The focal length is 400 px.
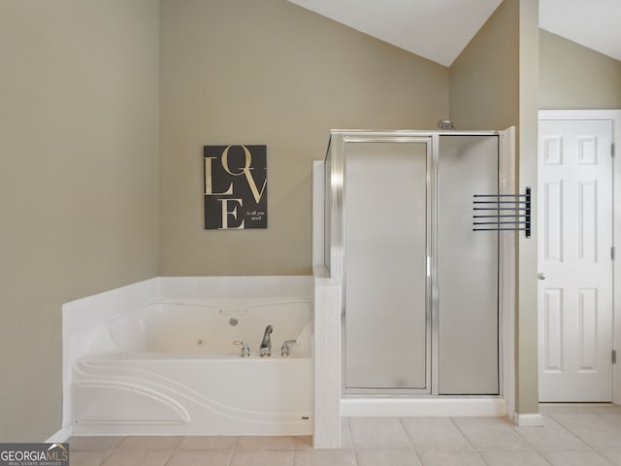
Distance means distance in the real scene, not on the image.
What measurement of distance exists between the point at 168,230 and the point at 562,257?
128 inches

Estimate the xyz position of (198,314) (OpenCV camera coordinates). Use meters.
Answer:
(-0.97, 0.70, 3.45)

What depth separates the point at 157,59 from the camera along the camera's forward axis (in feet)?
12.0

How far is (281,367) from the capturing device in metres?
2.34

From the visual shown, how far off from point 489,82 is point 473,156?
68 cm

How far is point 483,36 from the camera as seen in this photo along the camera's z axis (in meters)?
3.02

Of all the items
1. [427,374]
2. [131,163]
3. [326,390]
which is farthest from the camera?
[131,163]

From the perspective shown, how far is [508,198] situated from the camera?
8.63ft

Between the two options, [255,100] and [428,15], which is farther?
[255,100]

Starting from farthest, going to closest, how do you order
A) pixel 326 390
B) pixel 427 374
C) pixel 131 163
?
pixel 131 163, pixel 427 374, pixel 326 390

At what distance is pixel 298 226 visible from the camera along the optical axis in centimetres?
371

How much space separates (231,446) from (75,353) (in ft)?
3.55

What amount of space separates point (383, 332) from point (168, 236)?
2177 mm

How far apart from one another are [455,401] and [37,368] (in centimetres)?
247

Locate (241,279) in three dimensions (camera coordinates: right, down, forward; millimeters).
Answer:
(-640, 425, 3695)

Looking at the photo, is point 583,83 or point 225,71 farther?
point 225,71

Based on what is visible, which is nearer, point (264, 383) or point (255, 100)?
point (264, 383)

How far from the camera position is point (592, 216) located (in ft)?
9.63

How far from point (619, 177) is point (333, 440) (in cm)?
272

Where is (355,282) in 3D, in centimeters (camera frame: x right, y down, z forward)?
(30, 32, 265)

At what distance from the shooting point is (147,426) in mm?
2336

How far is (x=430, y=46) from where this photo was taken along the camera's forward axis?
3.51 metres

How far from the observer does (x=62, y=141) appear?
2303 millimetres
